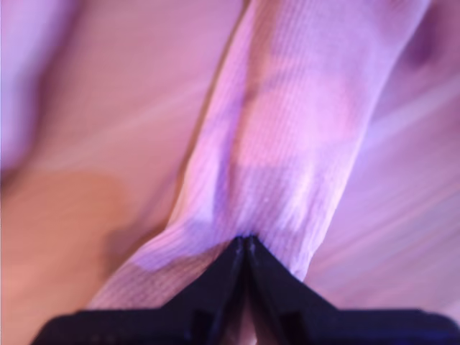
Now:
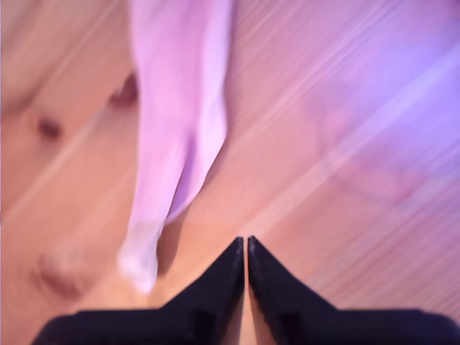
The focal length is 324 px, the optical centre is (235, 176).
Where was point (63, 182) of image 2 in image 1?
out of view
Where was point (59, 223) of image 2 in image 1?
out of view
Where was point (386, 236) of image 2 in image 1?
out of view
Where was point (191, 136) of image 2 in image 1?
out of view
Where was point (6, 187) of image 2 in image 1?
out of view
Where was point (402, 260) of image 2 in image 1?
out of view
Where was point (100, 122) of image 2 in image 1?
out of view
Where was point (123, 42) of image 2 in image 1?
out of view
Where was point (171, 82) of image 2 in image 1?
out of view
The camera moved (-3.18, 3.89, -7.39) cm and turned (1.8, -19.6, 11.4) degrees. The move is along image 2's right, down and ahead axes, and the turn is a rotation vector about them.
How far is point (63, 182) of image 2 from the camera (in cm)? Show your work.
Match in image 1: out of view, so can't triangulate
Depth by eye ≈ 24.6 cm
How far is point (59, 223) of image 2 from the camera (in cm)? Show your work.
Match in image 1: out of view, so can't triangulate
Depth by eye ≈ 24.8 cm
